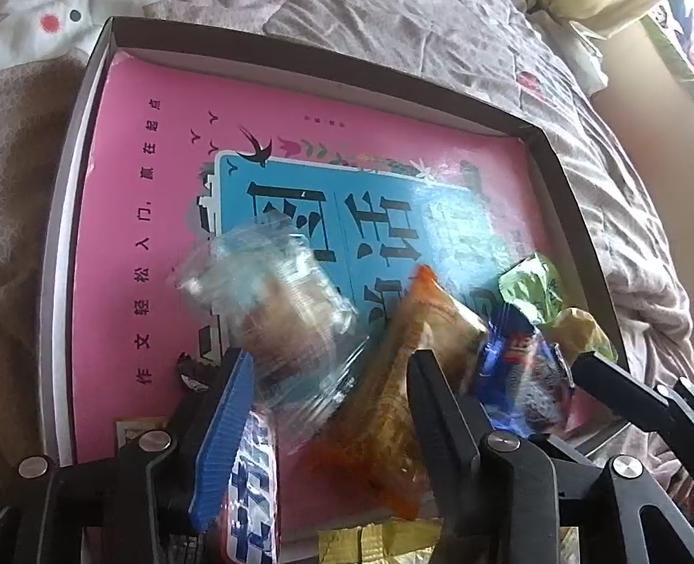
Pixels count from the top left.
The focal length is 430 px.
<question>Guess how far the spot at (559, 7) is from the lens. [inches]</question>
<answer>47.1 in.</answer>
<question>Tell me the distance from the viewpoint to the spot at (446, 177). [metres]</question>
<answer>0.251 m.</answer>
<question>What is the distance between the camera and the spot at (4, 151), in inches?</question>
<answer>4.6 in.</answer>
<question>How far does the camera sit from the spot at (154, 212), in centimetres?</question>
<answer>15.6 cm.</answer>
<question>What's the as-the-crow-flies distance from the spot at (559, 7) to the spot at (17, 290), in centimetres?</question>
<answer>173.9 cm.</answer>
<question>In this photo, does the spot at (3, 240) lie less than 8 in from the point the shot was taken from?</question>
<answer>Yep.</answer>
